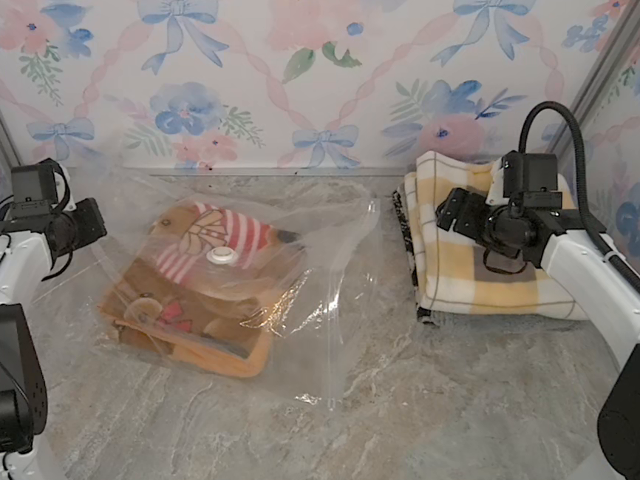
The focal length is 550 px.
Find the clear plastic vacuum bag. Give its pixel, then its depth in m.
(257, 285), 0.849 m
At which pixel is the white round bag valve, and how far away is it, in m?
(215, 255), 0.925 m
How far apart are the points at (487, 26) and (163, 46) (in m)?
0.60
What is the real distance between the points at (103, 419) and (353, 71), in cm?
78.1
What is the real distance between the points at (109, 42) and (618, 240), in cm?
101.5
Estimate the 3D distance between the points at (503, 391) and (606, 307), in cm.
43.0
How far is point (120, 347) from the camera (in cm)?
94.1
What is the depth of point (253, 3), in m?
0.97
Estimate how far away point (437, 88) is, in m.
1.11
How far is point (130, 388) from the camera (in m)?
0.92
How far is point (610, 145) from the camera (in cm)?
106.6
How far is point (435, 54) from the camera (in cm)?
105.3
